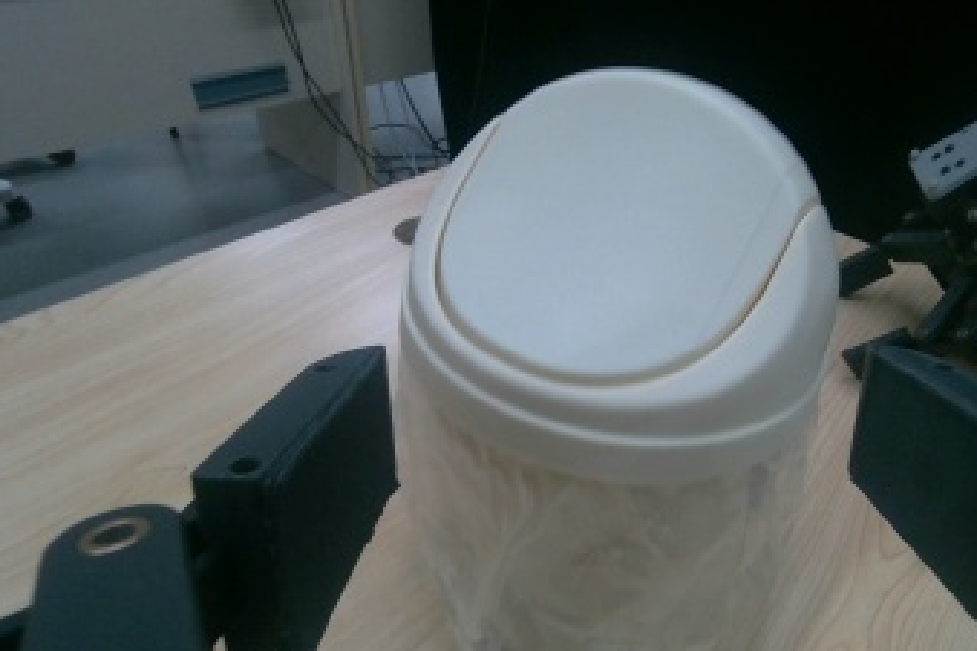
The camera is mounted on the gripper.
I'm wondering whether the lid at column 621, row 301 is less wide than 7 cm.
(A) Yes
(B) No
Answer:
B
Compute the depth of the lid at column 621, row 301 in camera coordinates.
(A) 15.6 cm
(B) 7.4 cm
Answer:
A
